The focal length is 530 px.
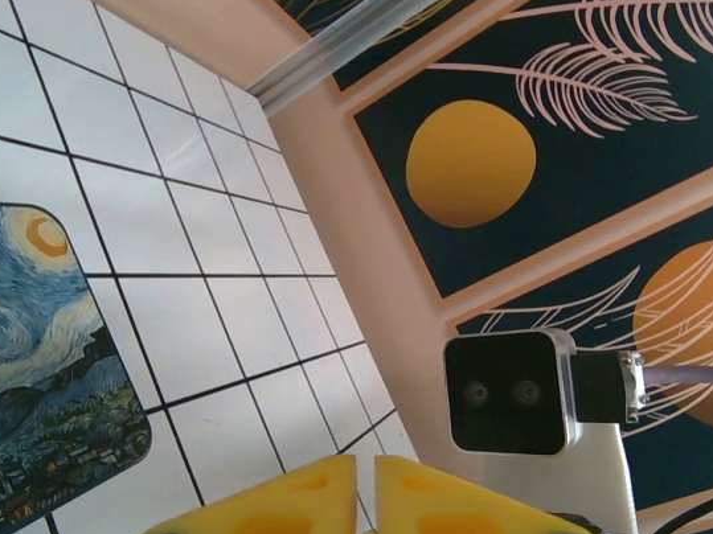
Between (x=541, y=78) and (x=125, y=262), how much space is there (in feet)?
1.895

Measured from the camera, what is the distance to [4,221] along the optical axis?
22.5 centimetres

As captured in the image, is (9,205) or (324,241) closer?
(9,205)

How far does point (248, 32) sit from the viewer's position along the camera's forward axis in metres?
0.712

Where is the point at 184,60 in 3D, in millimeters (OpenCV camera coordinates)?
(-206, -248, 634)

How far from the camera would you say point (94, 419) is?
21.7 centimetres

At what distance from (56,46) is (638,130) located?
640 millimetres

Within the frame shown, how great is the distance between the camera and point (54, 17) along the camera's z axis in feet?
1.484

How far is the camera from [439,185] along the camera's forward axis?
0.749 metres

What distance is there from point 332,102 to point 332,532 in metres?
0.801

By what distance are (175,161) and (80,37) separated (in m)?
0.131

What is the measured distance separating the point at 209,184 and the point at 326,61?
0.353 metres

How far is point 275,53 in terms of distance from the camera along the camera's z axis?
0.781 metres

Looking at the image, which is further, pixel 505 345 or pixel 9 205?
pixel 9 205

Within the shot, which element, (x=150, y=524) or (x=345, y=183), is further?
(x=345, y=183)

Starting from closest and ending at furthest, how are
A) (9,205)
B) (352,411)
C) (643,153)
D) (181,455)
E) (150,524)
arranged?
(9,205)
(150,524)
(181,455)
(352,411)
(643,153)

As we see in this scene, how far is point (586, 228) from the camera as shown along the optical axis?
2.216ft

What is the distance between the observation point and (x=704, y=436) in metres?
0.620

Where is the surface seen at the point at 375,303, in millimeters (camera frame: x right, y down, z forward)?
(27, 53, 764)

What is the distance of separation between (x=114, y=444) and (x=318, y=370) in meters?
0.351

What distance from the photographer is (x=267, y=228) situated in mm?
620

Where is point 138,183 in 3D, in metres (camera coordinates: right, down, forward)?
(-0.185, -0.071, 0.446)

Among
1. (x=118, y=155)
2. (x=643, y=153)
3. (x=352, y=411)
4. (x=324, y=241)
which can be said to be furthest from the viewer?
(x=324, y=241)
